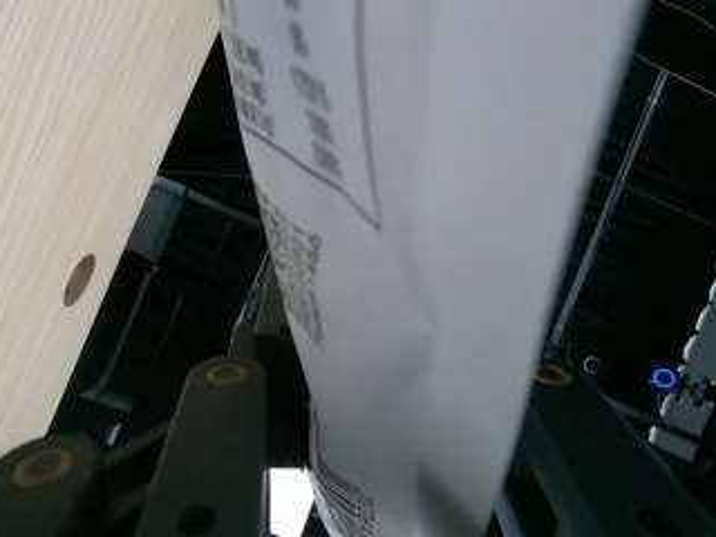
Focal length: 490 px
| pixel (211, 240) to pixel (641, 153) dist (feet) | 5.1 |
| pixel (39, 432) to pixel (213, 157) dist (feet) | 5.0 |
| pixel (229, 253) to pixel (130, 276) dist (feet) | 1.9 |
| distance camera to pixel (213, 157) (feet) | 6.0 |
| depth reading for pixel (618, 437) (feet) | 0.2 |
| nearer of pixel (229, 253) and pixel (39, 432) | pixel (39, 432) |
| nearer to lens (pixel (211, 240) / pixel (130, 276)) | pixel (130, 276) |
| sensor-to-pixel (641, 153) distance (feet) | 5.8 |
